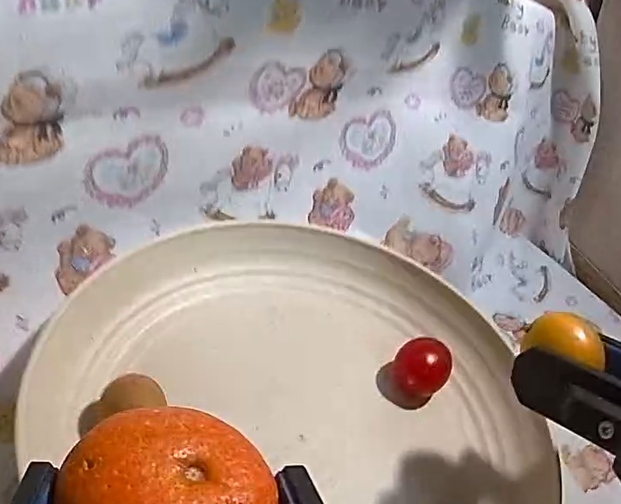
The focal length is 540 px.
Input: Which is further into the scene, pixel 270,122 or the counter located at 130,165?
Output: Pixel 270,122.
Input: From where this photo was taken, how far away is pixel 588,396 in metres?
Output: Around 0.131 metres.
Input: Any idea how far pixel 151,126 is from the red cherry tomato located at 421,368 in metres?
Output: Around 0.142 metres.
Input: What's the depth to pixel 331,249 in metres?
Output: Around 0.249 metres.
